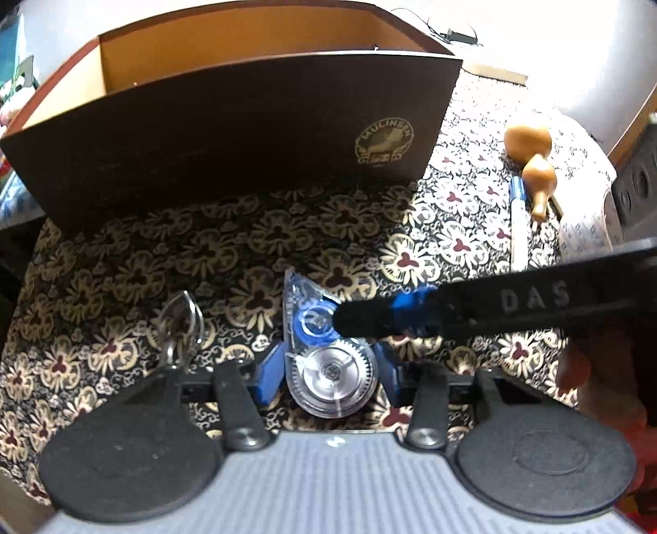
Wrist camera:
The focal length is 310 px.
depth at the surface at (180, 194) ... 18.5 cm
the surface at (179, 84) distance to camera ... 10.9 cm
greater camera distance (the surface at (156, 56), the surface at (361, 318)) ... the surface at (156, 56)
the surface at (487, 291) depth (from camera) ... 7.9 cm
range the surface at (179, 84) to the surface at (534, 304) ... 16.4 cm
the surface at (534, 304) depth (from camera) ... 6.9 cm
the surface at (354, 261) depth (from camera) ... 19.3 cm
